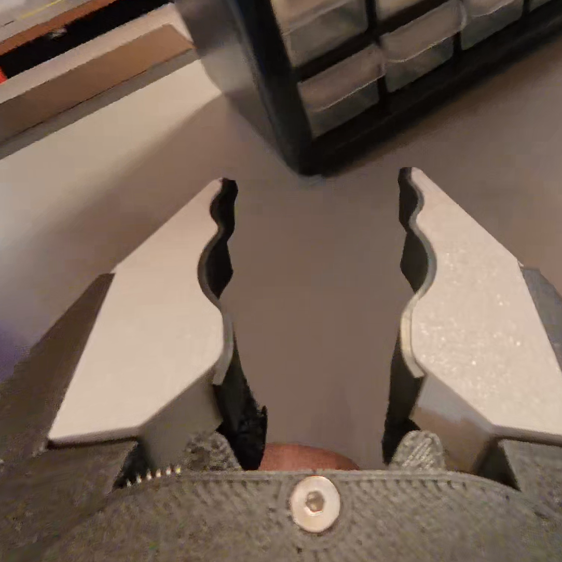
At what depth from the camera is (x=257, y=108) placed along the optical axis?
22.9cm

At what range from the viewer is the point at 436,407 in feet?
0.228

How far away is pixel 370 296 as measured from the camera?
199mm

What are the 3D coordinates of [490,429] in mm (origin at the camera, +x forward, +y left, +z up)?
(63, -31, -21)

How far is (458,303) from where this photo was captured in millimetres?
82

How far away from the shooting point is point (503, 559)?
49 millimetres

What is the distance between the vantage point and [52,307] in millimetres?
260

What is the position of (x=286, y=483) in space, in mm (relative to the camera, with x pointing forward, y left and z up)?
(57, -1, -25)

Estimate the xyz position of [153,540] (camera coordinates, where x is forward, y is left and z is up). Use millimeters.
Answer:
(54, 14, -29)

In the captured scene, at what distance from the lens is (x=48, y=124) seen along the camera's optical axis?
1.311ft

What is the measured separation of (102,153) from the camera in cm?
34.3

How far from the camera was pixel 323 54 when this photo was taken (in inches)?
7.97
